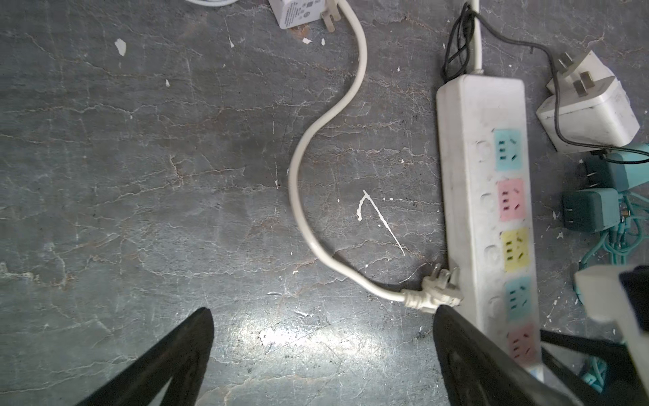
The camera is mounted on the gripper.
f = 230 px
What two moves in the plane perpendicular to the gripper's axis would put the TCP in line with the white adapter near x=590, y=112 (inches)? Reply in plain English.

The in-plane displacement from the gripper axis to the white adapter near x=590, y=112 amounts to 10.2 inches to the right and 2.1 inches up.

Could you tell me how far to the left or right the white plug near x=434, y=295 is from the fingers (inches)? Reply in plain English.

Lining my fingers up with the white plug near x=434, y=295 takes a sideways move of 4.0 inches to the right.

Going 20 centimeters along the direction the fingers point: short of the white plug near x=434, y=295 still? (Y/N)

N

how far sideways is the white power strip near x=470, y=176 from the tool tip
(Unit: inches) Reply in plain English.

Relative to the jaws, the side-to-side position of the white power strip near x=470, y=176 is 4.9 inches to the right.

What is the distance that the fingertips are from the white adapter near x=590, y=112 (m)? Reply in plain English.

The distance separating the white adapter near x=590, y=112 from the fingertips is 0.309 meters.

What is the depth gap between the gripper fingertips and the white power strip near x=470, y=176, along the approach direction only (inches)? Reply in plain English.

Along the tool axis, the white power strip near x=470, y=176 sits beyond the tool tip by 4.5 inches.

